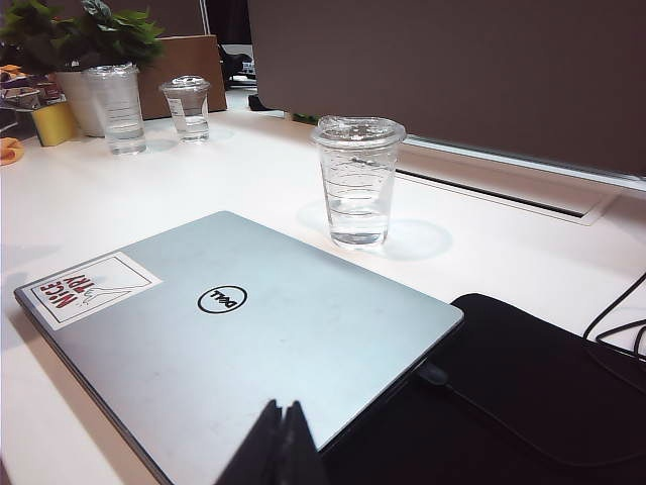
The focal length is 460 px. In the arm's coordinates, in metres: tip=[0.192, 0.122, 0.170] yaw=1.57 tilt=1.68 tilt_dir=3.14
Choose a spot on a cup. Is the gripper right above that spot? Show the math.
Cup: pixel (356, 183)
Going straight down, the gripper lands: below the picture
Offset right in the picture ≈ 0.030 m
Offset up in the picture ≈ 0.361 m
Picture right, in the arm's axes = (cos(yaw), sin(yaw)) = (cos(1.57), sin(1.57)) = (0.001, 1.000)
Picture up, in the arm's axes = (-sin(yaw), cos(yaw)) = (-1.000, 0.001)
Move = offset right × picture right + offset up × picture up = 0.030 × (0.001, 1.000) + 0.361 × (-1.000, 0.001) = (-0.361, 0.030) m
Target = tip + move = (0.192, 0.122) + (-0.361, 0.030) = (-0.169, 0.152) m
Distance to move = √((-0.361)² + 0.030²) = 0.362 m
Lined up (within 0.02 m)? 0.362 ≥ 0.02, so no
